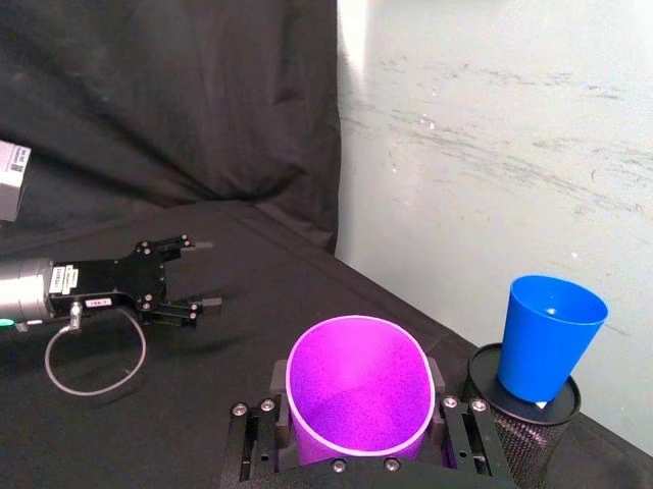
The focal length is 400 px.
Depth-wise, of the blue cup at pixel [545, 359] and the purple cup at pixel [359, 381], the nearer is the purple cup.
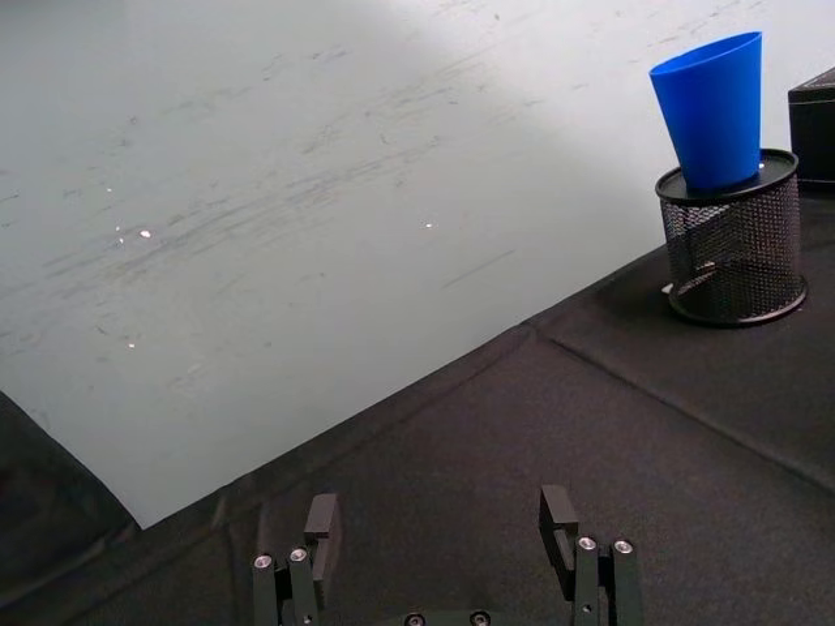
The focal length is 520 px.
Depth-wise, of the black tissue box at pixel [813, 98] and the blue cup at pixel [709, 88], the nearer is the blue cup.
